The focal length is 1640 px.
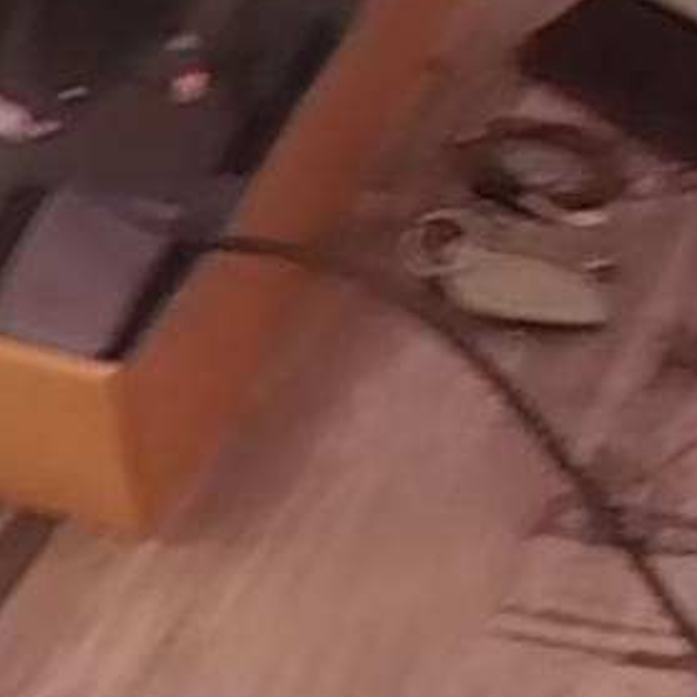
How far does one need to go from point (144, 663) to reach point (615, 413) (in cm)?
20.2

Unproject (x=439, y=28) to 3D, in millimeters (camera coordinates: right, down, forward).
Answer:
(41, -144, 760)

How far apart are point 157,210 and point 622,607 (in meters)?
0.218

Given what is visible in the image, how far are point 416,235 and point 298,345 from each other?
67mm

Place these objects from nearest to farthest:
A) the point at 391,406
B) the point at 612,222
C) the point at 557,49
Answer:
the point at 391,406
the point at 612,222
the point at 557,49

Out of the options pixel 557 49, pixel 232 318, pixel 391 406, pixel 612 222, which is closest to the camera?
pixel 232 318

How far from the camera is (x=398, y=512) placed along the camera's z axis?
1.956ft

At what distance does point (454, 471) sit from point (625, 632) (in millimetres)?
92

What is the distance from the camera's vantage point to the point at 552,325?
0.646 metres

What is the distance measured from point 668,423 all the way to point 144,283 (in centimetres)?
20.2

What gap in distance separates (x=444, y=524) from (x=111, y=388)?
13.6 cm

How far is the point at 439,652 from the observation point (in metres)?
0.553

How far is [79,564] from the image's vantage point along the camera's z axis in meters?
0.580

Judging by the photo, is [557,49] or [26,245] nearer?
[26,245]

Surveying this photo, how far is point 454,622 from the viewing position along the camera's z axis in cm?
56.2

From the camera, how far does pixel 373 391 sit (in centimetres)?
62.8

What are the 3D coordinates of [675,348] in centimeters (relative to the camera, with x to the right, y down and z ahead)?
(12.7, 0.0, 64.4)

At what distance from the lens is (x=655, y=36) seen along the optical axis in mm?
778

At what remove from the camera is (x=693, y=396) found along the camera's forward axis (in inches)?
24.77

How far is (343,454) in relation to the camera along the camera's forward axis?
2.007 feet

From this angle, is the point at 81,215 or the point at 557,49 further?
the point at 557,49

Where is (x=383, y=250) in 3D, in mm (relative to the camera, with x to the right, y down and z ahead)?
(15, -42, 708)
